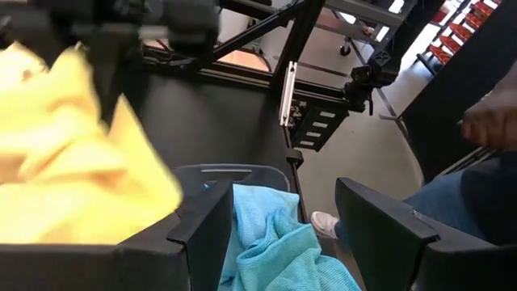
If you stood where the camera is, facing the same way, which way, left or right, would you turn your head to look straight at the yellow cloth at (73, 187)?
left
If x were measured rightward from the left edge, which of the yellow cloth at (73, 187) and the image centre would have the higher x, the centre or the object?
the centre
